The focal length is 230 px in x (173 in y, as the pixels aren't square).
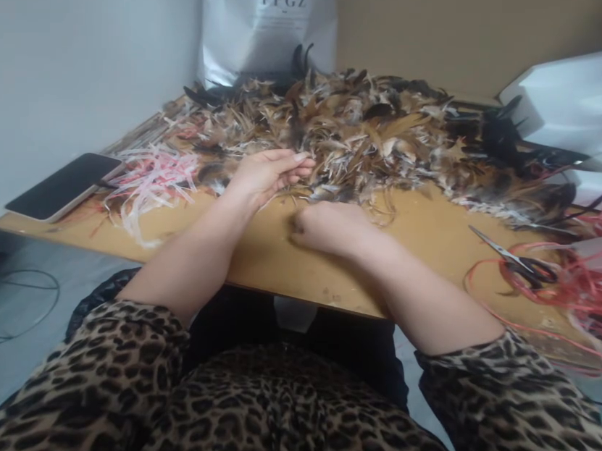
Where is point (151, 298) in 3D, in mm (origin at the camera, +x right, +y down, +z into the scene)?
(-149, 97, 214)

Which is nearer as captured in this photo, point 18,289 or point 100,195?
point 100,195

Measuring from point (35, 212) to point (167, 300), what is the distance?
0.293 metres

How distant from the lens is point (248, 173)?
266 millimetres

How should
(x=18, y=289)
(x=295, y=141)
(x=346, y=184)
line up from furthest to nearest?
(x=18, y=289)
(x=346, y=184)
(x=295, y=141)

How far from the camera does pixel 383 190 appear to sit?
42.1cm

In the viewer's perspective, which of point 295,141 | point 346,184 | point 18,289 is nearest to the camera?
point 295,141

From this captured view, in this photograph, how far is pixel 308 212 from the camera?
0.269m

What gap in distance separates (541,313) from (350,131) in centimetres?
42.3

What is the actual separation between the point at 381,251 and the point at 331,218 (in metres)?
0.069

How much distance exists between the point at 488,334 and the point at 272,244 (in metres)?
0.251

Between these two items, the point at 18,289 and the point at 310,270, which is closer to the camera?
the point at 310,270

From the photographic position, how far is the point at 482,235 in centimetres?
39.5

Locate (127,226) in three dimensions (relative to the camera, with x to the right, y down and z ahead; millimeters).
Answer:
(-249, 3, 305)

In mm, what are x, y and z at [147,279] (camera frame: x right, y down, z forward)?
(-156, 73, 218)

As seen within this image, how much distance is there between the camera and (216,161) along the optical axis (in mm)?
375

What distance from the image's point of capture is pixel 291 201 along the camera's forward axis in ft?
1.229

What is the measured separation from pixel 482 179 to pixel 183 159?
50.3 cm

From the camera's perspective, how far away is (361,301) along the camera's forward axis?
0.298 meters

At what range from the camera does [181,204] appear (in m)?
0.343

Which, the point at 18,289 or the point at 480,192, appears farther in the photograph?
the point at 18,289

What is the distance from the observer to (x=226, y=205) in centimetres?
25.8

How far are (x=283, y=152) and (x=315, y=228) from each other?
0.474ft
